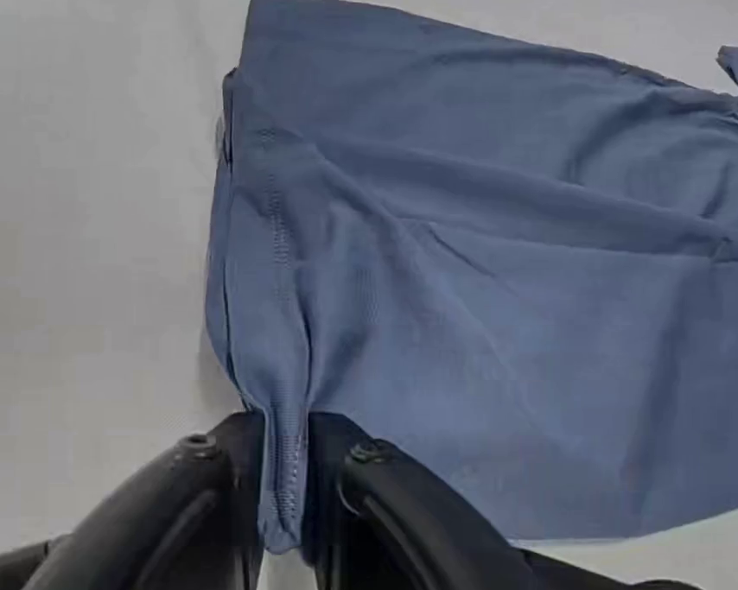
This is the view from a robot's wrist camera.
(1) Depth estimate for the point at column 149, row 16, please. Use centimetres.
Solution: It's 25.6 centimetres away.
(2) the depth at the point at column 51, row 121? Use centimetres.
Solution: 19.8 centimetres.
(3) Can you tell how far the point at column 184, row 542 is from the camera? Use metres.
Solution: 0.069 metres or so.
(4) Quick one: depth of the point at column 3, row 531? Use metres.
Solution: Maybe 0.118 metres.
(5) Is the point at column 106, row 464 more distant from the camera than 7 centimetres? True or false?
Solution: true
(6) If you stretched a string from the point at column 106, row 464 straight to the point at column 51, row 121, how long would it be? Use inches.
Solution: Approximately 6.7 inches.
